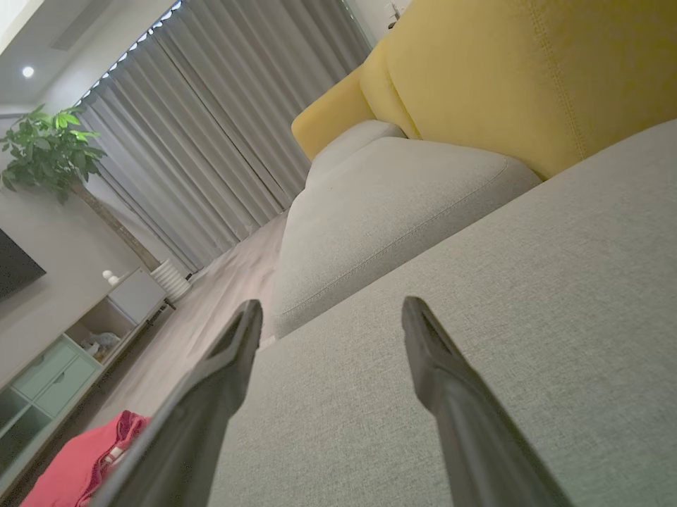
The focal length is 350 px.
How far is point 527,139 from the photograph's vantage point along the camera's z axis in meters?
0.601

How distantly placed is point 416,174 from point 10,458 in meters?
2.394

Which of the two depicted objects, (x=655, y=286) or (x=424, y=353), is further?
(x=655, y=286)

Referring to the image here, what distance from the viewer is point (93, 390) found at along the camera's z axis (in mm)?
2309

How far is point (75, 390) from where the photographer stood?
6.247ft

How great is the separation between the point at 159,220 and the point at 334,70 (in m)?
2.417

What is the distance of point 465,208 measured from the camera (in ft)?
1.950

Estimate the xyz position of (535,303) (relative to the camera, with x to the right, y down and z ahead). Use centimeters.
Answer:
(14.1, 3.6, 24.9)

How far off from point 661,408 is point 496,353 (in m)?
0.088

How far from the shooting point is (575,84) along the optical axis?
1.586ft

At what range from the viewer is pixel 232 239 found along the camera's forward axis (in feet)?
12.883

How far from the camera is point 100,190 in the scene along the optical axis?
3518 mm

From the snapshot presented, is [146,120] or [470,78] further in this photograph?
[146,120]

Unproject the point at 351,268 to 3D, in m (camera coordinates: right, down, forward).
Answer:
(0.023, 0.028, 0.625)

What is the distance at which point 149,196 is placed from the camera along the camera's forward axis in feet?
12.276

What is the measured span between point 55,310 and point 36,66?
226.0 centimetres

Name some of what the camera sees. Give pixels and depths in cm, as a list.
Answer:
- plant (46, 148): 271.7 cm
- low cabinet (53, 366): 187.1 cm

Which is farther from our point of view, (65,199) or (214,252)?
(214,252)
